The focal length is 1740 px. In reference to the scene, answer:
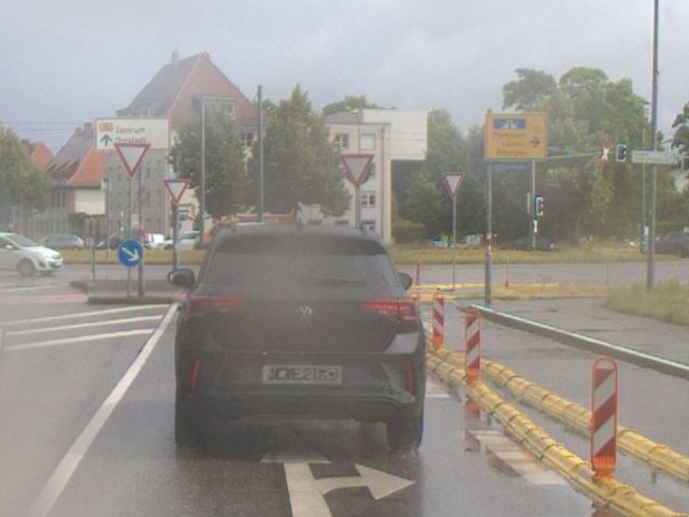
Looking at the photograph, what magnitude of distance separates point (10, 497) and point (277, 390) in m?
2.13

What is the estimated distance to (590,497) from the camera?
34.7 ft

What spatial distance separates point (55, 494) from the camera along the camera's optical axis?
995cm

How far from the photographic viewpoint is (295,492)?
11124 millimetres

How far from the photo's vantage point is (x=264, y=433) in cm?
1156

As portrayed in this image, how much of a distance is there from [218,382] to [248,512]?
219 cm

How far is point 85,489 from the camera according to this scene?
11.4 meters

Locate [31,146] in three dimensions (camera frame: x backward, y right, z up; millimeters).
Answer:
(-41140, -7469, 2547)

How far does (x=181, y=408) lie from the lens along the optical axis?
11570 mm

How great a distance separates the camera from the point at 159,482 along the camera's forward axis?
37.6 feet

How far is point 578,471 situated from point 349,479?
152 cm

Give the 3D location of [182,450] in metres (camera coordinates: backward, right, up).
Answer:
(-11.59, -1.09, -1.22)

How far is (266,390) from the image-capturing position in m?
11.4

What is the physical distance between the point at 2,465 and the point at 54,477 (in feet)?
1.87

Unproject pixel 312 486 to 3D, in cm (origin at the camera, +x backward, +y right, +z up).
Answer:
(-1052, -20, -131)

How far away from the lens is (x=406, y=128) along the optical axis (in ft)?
141

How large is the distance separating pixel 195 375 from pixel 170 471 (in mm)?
658
